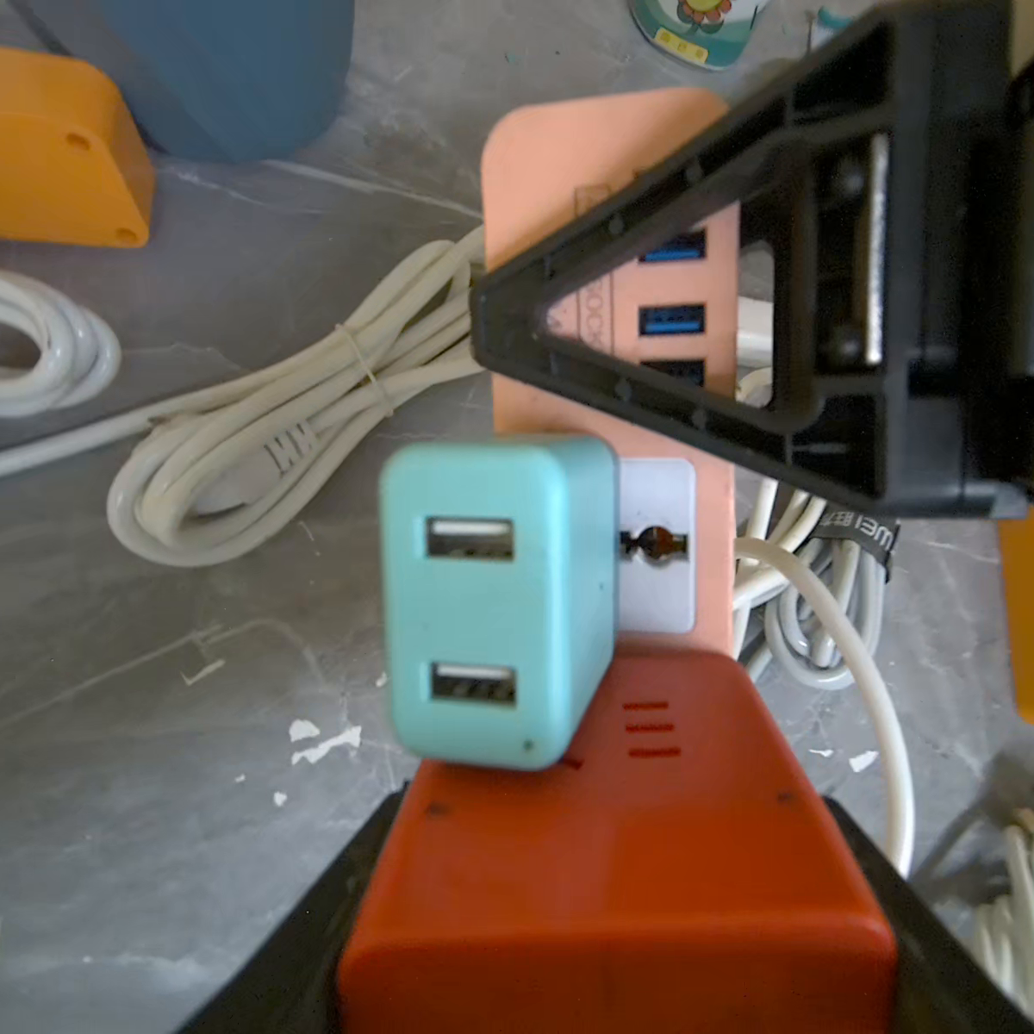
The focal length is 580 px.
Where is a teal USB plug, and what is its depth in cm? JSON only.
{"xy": [497, 514], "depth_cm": 7.3}
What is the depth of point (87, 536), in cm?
20.3
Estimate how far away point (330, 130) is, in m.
0.267
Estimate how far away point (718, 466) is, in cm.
11.1
